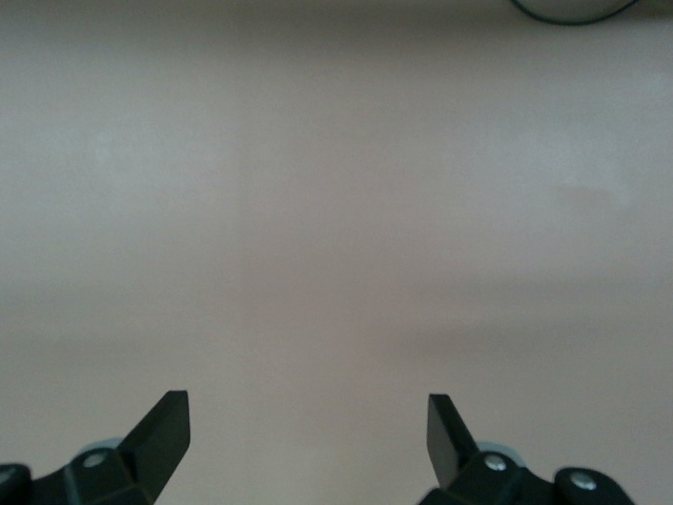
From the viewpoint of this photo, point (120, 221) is 22.8 inches away.
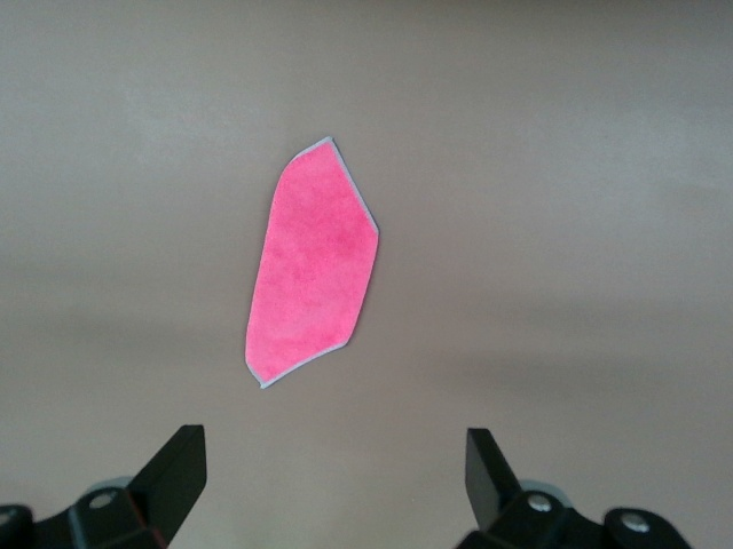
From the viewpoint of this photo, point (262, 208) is 21.8 inches away.
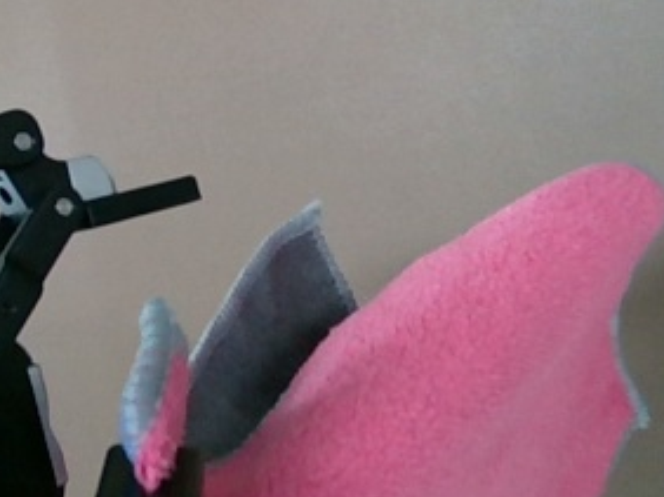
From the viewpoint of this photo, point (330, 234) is 20.8 inches away.
